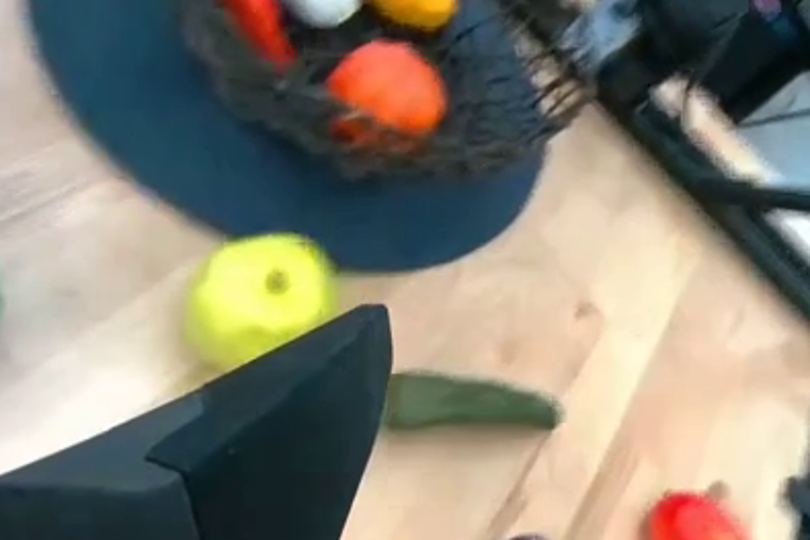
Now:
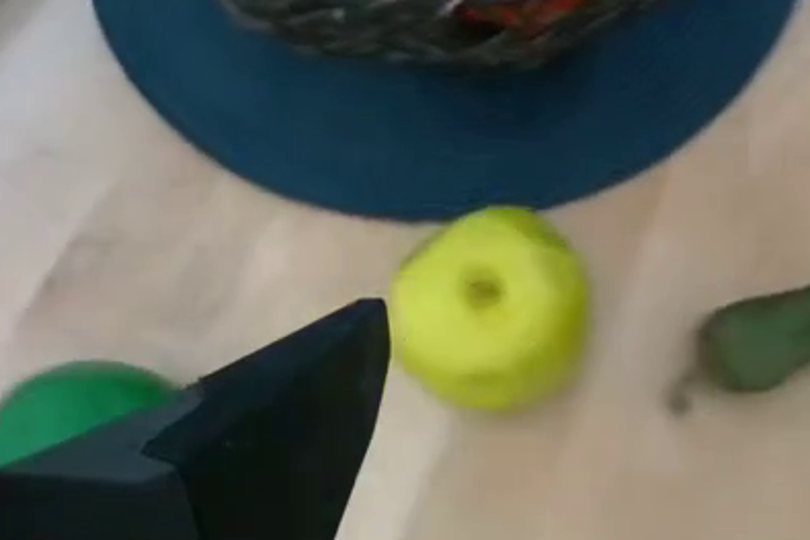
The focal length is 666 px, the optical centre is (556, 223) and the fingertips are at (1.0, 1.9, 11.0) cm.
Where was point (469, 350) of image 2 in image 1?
[254, 313]
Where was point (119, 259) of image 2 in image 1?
out of view
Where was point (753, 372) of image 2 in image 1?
[409, 412]
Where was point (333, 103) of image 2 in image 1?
[192, 129]
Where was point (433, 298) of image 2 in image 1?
[243, 273]
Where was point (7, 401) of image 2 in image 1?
out of view
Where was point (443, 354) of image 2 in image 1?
[235, 309]
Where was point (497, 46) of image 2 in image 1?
[347, 150]
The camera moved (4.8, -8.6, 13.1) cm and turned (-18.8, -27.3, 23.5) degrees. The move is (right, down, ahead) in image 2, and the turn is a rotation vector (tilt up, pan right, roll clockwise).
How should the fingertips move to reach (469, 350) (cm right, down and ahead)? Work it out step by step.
Match in image 1: (254, 313)
Lens distortion: small
With the camera's turn undone = (254, 313) rotated by (18.8, 27.3, -23.5) degrees = (596, 137)
Parallax in y = 137 − 350 = -213 px
Pixels from centre = 137 − 223 = -86 px
Depth = (focal length × move down − pixels from centre × move ahead) ÷ parallax = (666 × (-8.6) − (-86) × 13.1) ÷ (-213) = (-5727.6 − (-1126.6)) ÷ (-213) = -4601 ÷ (-213) = 21.6 cm
Right of the camera = (x − centre x) × depth ÷ focal length = (469 − 556) × 21.6 ÷ 666 = -2.8 cm
Down from the camera = (y − centre y) × depth ÷ focal length = (350 − 223) × 21.6 ÷ 666 = 4.1 cm
From the fingertips = (right, down, depth) − fingertips = (-2.8, 4.1, 21.6) − (1.0, 1.9, 11.0) = (-3.8, 2.2, 10.6) cm
Between the fingers? no
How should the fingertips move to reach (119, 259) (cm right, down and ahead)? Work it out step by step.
Match in image 1: out of view, so can't triangulate
Depth ≈ 28.8 cm
Right of the camera ≈ -19.1 cm
Down from the camera ≈ 1.6 cm
From the fingertips = (right, down, depth) − fingertips = (-19.1, 1.6, 28.8) − (1.0, 1.9, 11.0) = (-20.1, -0.3, 17.8) cm
Between the fingers? no
